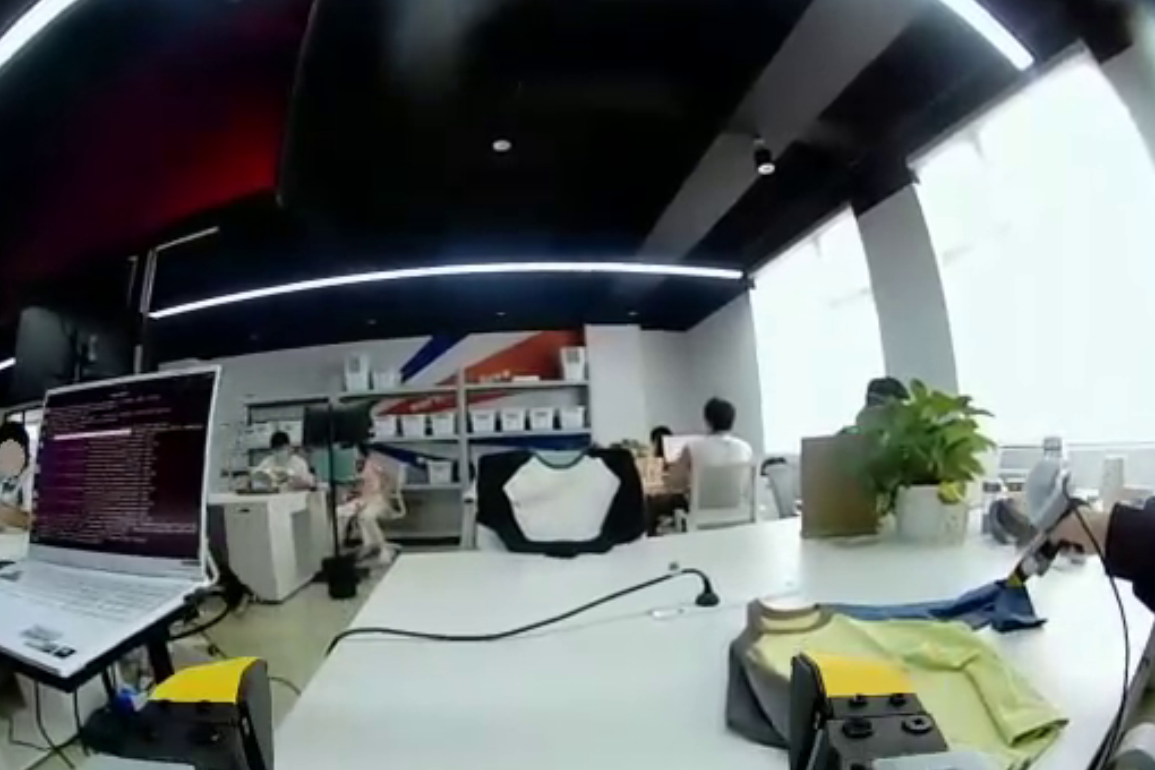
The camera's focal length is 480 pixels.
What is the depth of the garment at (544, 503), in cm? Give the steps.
Physical span ≈ 46.3 cm
Endpoints: (476, 505), (641, 501)
Span in pixels = sqrt((641 - 476)^2 + (505 - 501)^2) = 165 px
Distance from the camera = focal length * physical span / span in pixels = 480 * 46.3 / 165 = 134.7 cm
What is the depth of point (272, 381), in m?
5.381
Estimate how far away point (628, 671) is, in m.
0.478
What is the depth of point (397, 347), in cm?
554.1
